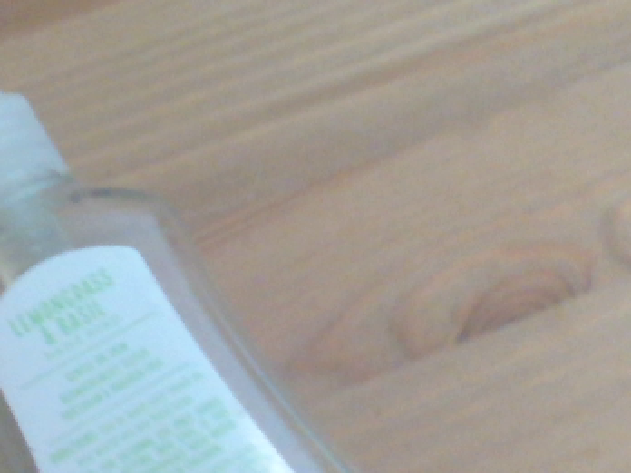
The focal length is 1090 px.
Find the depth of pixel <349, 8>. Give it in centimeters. 27.5 cm
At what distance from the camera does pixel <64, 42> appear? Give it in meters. 0.264 m
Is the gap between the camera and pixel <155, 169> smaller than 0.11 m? no
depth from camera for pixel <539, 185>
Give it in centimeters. 26.7 cm
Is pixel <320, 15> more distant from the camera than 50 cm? no
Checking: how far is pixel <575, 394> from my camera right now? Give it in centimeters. 25.3 cm
